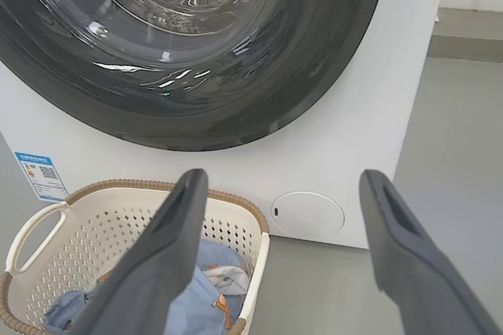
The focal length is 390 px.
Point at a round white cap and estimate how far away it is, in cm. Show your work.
Pixel: (307, 216)
Opposite edges: (270, 210), (344, 221)
Size in pixels = sqrt((344 - 270)^2 + (221 - 210)^2) = 75 px
Physical size: about 10.5 cm
Depth = focal length * physical size / size in pixels = 390 * 10.5 / 75 = 54.6 cm
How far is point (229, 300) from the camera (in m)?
0.45
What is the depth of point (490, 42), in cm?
105.9
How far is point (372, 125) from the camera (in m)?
0.43
